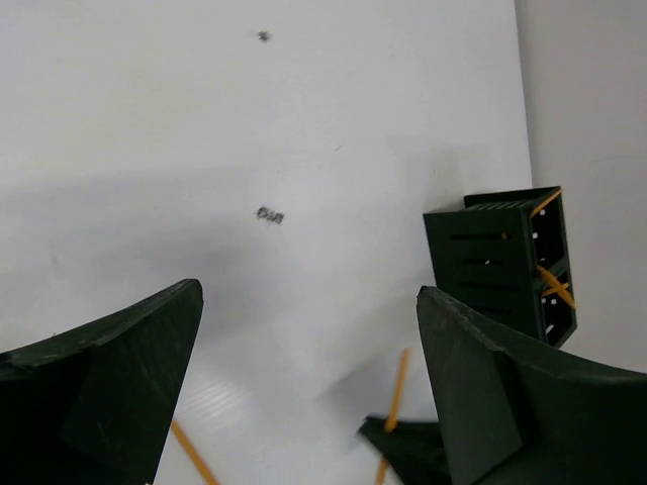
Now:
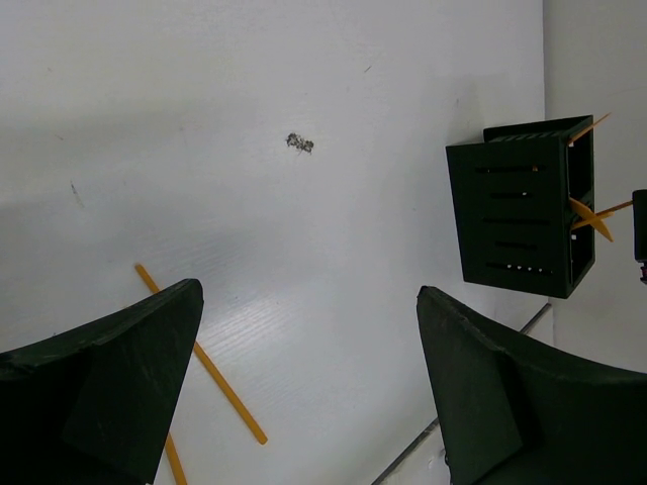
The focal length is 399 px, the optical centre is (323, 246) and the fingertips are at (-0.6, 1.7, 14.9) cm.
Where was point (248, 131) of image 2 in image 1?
[218, 206]
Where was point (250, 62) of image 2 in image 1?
[221, 145]
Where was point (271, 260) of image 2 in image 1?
[238, 322]
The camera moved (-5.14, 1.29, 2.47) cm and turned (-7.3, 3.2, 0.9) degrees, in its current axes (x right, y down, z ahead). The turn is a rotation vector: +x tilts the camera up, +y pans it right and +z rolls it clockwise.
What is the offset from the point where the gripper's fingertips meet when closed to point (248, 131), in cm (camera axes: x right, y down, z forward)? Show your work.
Match in image 1: (218, 206)
Lens distortion: small
Without the rotation = (218, 206) rotated by (7.3, -3.2, -0.9) degrees = (190, 154)
Parallax in x = 190 - 248 = -58 px
Pixels from centre = 190 - 323 = -133 px
Depth = (focal length * move right - pixels from centre * move ahead) / parallax = (399 * (-5.14) - (-133) * 2.47) / (-58) = (-2050.86 - (-328.51)) / (-58) = -1722.35 / (-58) = 29.7 cm
Right of the camera = (x - centre x) * depth / focal length = (248 - 323) * 29.7 / 399 = -5.6 cm
Down from the camera = (y - centre y) * depth / focal length = (131 - 246) * 29.7 / 399 = -8.6 cm
From the fingertips = (right, down, depth) - fingertips = (-5.6, -8.6, 29.7) - (-0.6, 1.7, 14.9) = (-5.0, -10.3, 14.8) cm
Would the fingertips close on that exact spot? no
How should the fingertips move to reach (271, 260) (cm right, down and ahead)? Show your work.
Match in image 1: (238, 322)
Lens distortion: small
Without the rotation = (238, 322) rotated by (7.3, -3.2, -0.9) degrees = (217, 272)
Parallax in x = 217 - 271 = -54 px
Pixels from centre = 217 - 323 = -106 px
Depth = (focal length * move right - pixels from centre * move ahead) / parallax = (399 * (-5.14) - (-106) * 2.47) / (-54) = (-2050.86 - (-261.82)) / (-54) = -1789.04 / (-54) = 33.1 cm
Right of the camera = (x - centre x) * depth / focal length = (271 - 323) * 33.1 / 399 = -4.3 cm
Down from the camera = (y - centre y) * depth / focal length = (260 - 246) * 33.1 / 399 = 1.2 cm
From the fingertips = (right, down, depth) - fingertips = (-4.3, 1.2, 33.1) - (-0.6, 1.7, 14.9) = (-3.7, -0.5, 18.2) cm
Would the fingertips close on that exact spot? no
